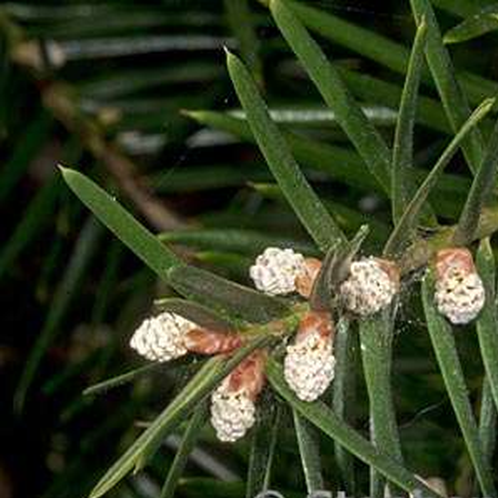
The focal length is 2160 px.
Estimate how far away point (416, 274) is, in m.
0.27
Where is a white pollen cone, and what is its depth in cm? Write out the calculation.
Position in the image: (238, 398)
Endpoints: (221, 440), (259, 350)
Apparent size = sqrt((259 - 221)**2 + (440 - 350)**2) = 98 px
Actual size ~ 1.2 cm
Depth = focal length * actual size / apparent size = 2160 * 1.2 / 98 = 26.4 cm
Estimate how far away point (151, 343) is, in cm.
25.5
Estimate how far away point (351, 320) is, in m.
0.27
